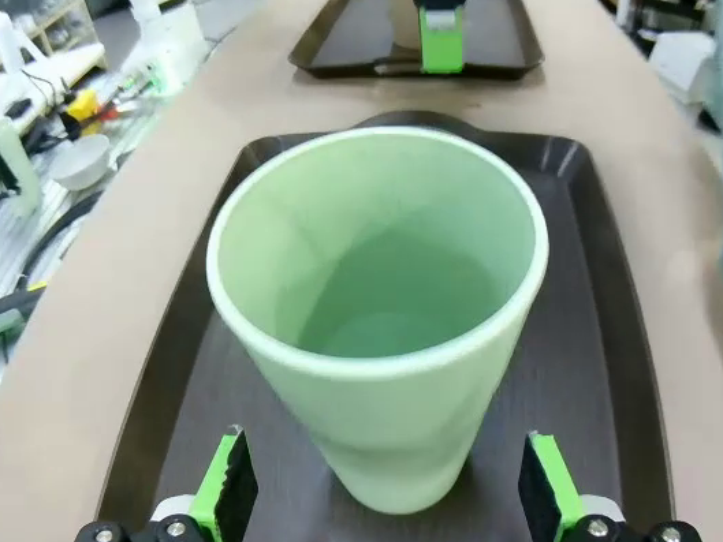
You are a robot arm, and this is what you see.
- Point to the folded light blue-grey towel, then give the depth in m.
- No folded light blue-grey towel in view, so I can't say.
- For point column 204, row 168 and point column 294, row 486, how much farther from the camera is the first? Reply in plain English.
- Taking point column 294, row 486 as the reference, point column 204, row 168 is farther away by 0.204 m.
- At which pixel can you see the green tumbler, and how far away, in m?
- column 382, row 305, 0.197 m
